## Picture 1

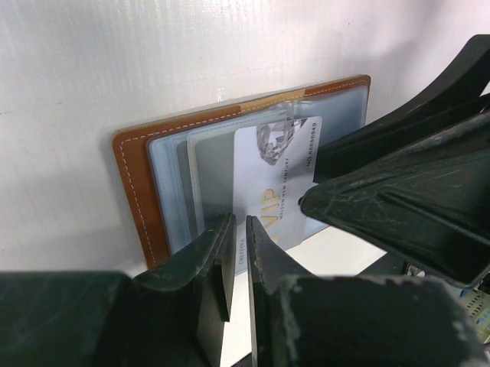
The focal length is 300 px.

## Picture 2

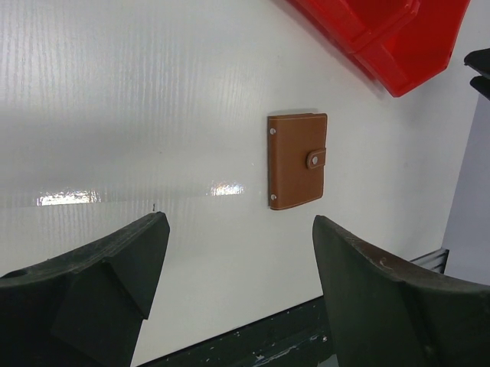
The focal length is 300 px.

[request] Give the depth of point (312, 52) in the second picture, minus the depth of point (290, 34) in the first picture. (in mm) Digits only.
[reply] 192
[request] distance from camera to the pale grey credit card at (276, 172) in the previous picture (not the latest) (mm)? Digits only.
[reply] 159
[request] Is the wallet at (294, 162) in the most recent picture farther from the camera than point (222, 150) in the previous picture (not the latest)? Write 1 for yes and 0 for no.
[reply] 1
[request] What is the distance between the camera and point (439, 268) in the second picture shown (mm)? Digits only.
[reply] 760
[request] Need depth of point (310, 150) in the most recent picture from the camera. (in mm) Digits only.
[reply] 345
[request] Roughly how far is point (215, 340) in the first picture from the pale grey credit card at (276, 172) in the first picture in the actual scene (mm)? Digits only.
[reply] 89
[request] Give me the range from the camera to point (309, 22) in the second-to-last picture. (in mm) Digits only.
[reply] 146
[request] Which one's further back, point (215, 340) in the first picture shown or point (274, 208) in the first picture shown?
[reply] point (274, 208) in the first picture shown
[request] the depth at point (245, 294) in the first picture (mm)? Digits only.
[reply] 205
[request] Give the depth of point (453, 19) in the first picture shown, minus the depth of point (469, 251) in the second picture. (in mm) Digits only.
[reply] -525
